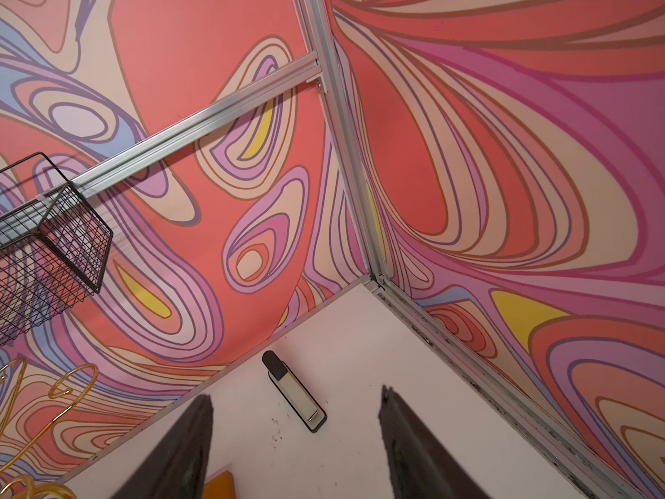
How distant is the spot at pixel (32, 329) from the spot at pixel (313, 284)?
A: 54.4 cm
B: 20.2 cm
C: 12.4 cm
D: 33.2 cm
A: 54.4 cm
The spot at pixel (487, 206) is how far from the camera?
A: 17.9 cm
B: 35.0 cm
B: 35.0 cm
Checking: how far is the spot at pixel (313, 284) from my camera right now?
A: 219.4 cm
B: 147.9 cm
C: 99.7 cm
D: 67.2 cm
D: 67.2 cm
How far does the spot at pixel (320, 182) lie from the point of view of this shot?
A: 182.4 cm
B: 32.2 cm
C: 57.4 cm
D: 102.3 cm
C: 57.4 cm
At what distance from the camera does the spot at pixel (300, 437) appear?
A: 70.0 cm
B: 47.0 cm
B: 47.0 cm
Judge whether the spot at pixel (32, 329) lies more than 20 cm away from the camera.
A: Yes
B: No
A: Yes
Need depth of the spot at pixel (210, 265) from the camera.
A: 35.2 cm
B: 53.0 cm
B: 53.0 cm
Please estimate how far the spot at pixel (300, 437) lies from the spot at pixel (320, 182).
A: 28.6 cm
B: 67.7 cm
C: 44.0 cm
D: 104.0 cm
C: 44.0 cm
